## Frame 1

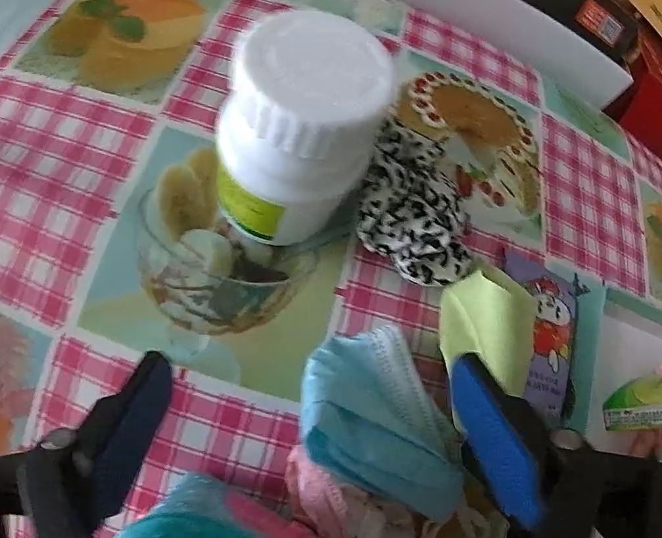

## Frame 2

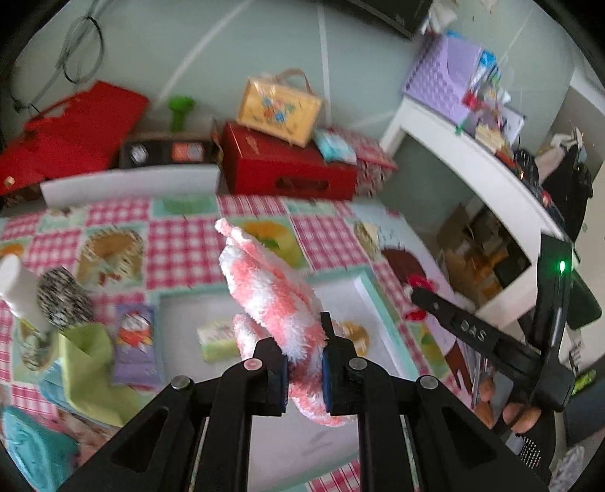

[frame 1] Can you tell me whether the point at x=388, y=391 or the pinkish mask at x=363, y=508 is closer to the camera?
The pinkish mask at x=363, y=508.

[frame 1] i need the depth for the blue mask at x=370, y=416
Approximately 5.5 inches.

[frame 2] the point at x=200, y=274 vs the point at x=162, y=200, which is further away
The point at x=162, y=200.

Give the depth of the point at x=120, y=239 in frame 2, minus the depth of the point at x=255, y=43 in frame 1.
6.3 inches.

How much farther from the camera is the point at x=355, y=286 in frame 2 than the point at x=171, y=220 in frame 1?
6.8 inches.

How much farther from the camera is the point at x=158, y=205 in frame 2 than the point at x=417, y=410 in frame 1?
6.7 inches.

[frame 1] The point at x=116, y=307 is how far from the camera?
Approximately 6.3 inches.

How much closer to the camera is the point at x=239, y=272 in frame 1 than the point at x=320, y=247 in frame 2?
8.2 inches.

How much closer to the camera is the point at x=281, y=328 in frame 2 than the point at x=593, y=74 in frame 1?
8.6 inches.

